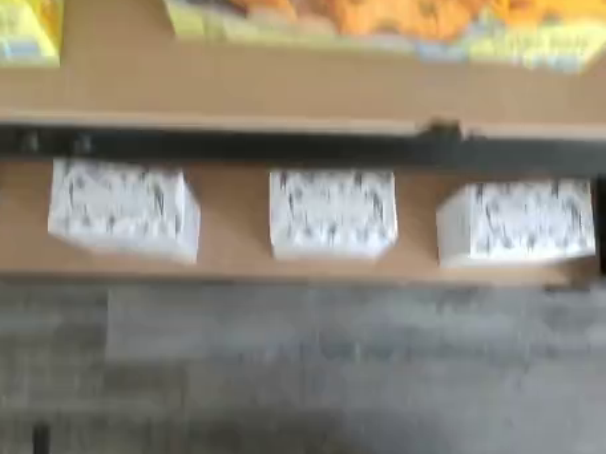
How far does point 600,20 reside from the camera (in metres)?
0.25

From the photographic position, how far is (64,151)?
0.33m

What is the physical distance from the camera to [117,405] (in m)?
0.98

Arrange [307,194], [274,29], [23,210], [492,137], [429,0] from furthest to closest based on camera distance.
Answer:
[23,210]
[307,194]
[492,137]
[274,29]
[429,0]

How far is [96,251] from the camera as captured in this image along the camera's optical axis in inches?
34.68

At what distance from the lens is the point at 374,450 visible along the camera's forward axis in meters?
0.98

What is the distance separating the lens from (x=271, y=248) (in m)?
0.93

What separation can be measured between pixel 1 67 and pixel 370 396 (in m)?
0.76

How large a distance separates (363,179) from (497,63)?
18.84 inches

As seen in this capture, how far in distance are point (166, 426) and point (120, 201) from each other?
0.35 m

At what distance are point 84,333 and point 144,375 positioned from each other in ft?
0.29

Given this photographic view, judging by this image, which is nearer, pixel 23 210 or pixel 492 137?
pixel 492 137

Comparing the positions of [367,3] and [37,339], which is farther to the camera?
[37,339]

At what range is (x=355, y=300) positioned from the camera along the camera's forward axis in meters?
1.00

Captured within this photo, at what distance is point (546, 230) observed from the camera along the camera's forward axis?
2.539 feet

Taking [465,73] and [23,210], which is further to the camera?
[23,210]

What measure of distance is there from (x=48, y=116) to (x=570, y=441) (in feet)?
2.82

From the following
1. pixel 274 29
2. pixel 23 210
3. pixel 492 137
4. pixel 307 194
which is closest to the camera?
pixel 274 29

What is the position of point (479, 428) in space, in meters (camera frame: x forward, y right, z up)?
(0.983, 0.216, -0.246)

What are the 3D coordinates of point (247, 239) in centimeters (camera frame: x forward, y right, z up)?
(93.1, -6.4, -1.5)

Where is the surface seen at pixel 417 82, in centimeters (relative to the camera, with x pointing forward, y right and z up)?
(30.0, 4.3, 5.4)

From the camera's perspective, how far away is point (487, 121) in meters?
0.30

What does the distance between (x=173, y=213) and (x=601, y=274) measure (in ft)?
1.68
